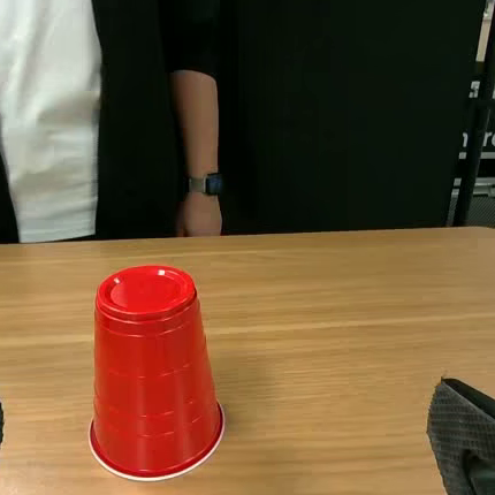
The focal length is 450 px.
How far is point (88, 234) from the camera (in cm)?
68.7
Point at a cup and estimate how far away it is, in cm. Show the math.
Position in the image: (157, 427)
Opposite edges: (156, 266), (156, 479)
Size in pixels = 479 - 266 = 213 px
Actual size: about 13.4 cm
Depth = focal length * actual size / size in pixels = 450 * 13.4 / 213 = 28.3 cm
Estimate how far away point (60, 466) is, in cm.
29.2
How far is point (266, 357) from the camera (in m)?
0.392
